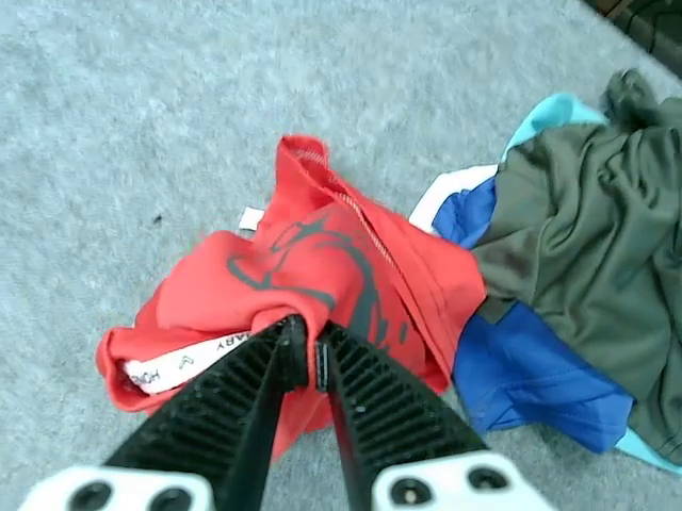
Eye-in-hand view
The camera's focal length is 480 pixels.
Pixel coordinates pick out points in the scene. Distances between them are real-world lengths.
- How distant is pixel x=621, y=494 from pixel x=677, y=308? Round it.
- 14 centimeters
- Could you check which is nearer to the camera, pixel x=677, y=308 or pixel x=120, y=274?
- pixel x=677, y=308
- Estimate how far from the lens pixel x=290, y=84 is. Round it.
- 38 centimeters
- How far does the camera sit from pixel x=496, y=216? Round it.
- 30 centimeters
